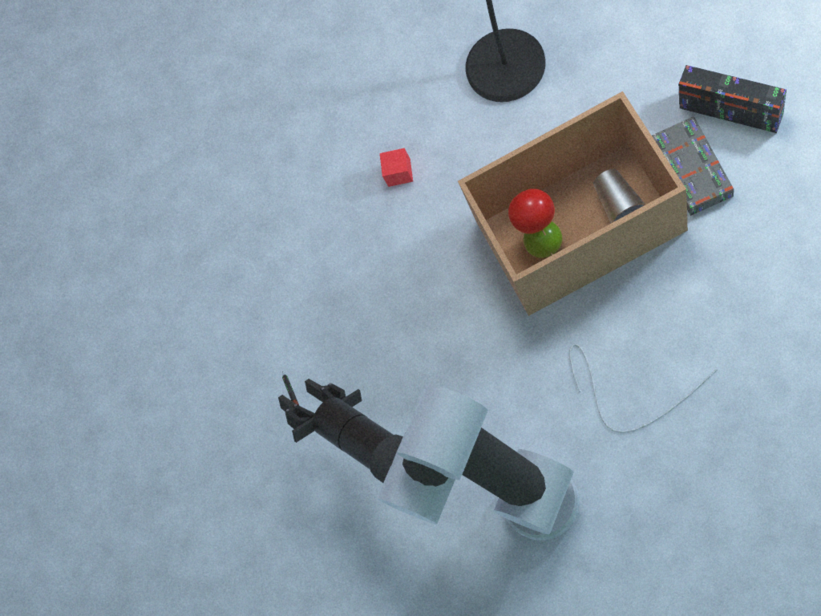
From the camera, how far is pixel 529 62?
2181 millimetres

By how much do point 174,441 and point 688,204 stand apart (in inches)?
37.92

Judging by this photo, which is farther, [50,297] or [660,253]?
[50,297]

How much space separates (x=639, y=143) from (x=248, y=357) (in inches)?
29.99

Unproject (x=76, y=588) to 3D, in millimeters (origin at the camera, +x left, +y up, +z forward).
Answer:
(568, -476, 2077)

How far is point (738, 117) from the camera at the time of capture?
2.054 m

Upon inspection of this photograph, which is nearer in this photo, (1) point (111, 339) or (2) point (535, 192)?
(2) point (535, 192)

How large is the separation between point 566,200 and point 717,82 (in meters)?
0.314

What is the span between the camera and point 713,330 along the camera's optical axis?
6.469ft

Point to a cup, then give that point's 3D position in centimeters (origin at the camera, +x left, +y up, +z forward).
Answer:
[616, 195], at (-34.0, 18.6, 201.3)

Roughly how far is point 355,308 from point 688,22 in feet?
2.536

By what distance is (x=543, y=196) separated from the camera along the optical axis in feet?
6.475

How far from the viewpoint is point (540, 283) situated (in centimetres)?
194.8

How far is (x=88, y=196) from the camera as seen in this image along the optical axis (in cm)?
232.3

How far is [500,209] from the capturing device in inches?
83.04

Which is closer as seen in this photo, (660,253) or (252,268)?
(660,253)

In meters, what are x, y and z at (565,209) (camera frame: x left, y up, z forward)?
(-0.266, 0.168, 2.092)

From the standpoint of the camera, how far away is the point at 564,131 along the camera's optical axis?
6.451 ft
